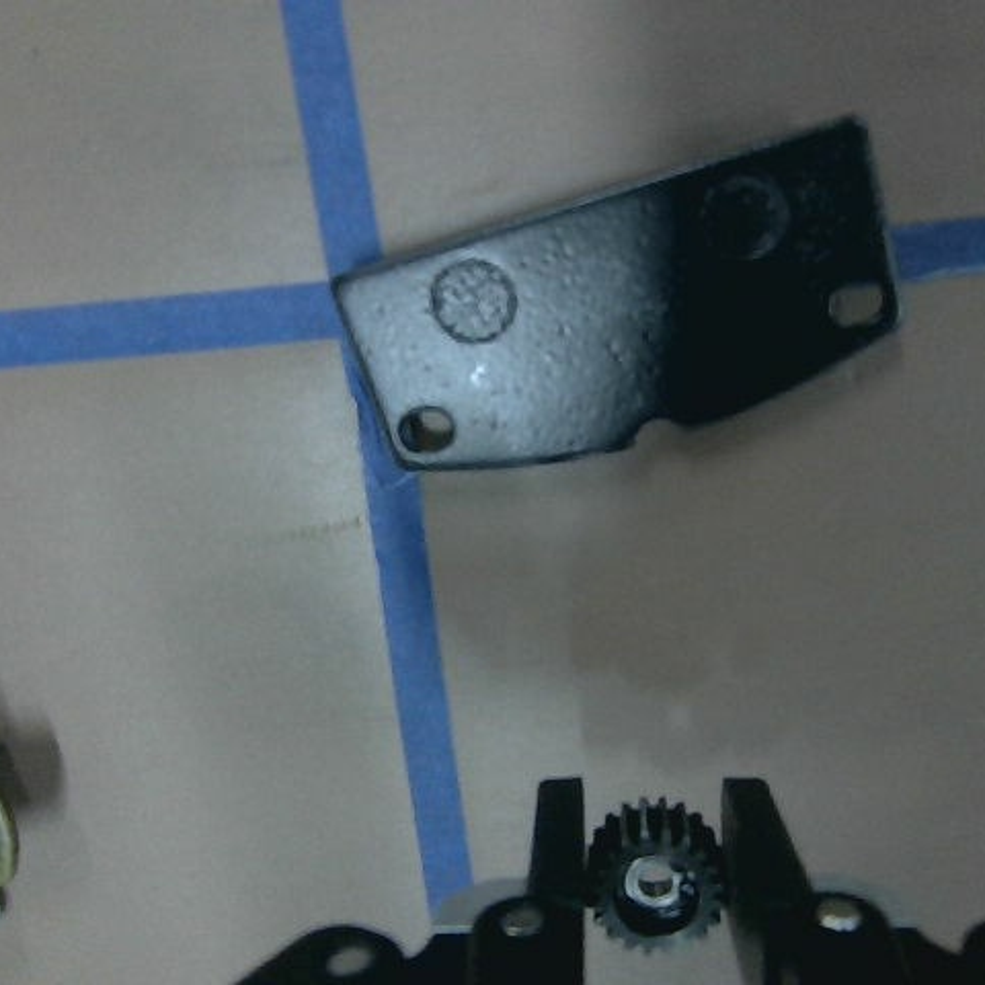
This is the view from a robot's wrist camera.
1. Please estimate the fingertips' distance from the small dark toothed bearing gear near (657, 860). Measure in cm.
0.8
